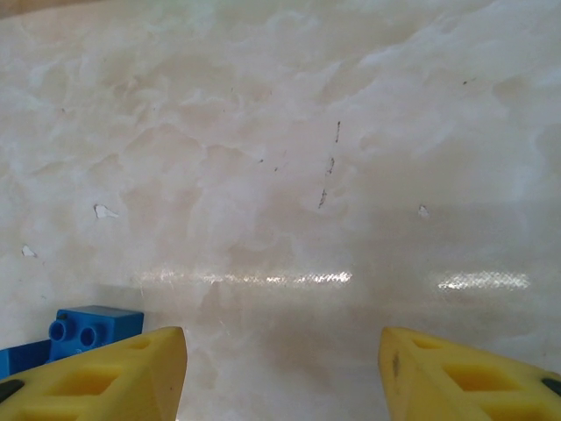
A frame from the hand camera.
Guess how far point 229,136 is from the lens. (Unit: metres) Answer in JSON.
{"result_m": 0.163}
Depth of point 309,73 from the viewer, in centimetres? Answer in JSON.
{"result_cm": 15.7}
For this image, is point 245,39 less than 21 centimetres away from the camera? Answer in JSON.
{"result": true}
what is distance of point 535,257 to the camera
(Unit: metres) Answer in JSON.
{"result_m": 0.122}
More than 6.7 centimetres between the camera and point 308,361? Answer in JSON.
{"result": true}
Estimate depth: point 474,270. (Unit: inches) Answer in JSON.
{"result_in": 5.0}
